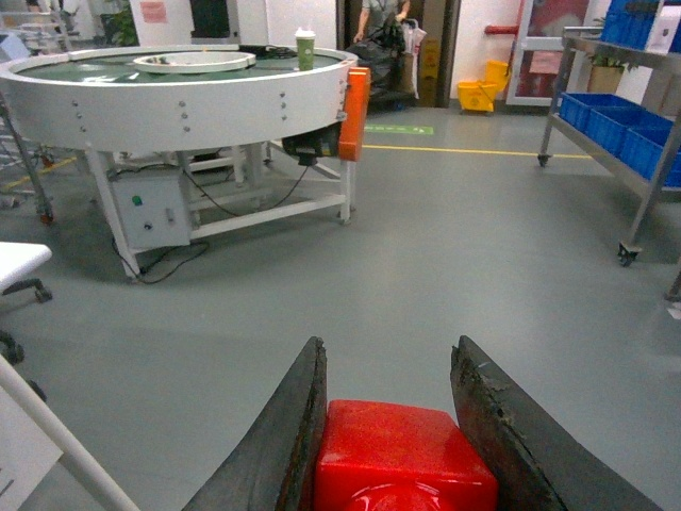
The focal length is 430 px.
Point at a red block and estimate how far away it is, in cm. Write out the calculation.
Location: (398, 451)
Edge pixels: (316, 455), (480, 455)
Span in pixels = 480 − 316 = 164 px
Real span ≈ 3.1 cm
Distance = focal length × real span ÷ span in pixels = 430 × 3.1 ÷ 164 = 8.1 cm
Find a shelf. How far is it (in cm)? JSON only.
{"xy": [644, 184], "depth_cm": 194.5}
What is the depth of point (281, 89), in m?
1.694
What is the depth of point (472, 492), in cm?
7.3
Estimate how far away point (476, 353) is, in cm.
9.0
